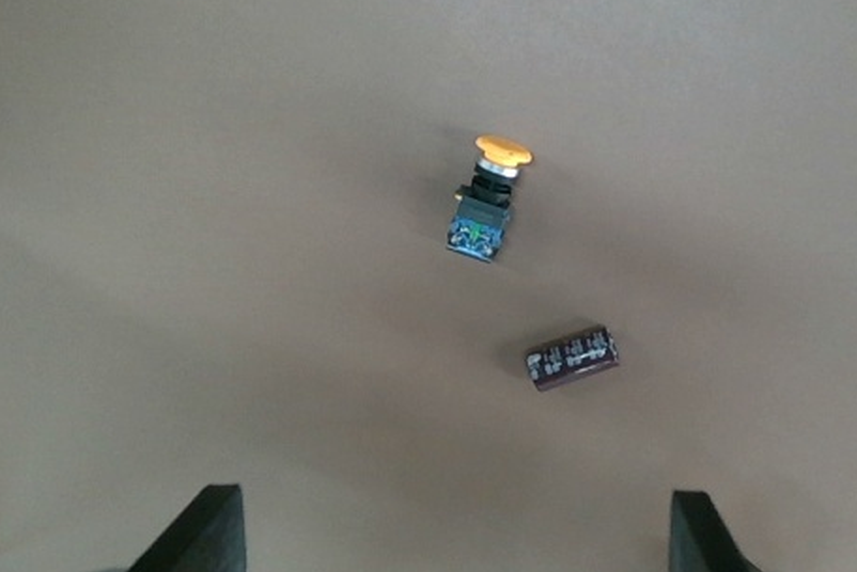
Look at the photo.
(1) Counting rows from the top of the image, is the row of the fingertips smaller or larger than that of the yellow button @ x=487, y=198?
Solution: larger
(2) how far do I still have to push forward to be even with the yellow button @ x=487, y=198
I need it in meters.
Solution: 0.333 m
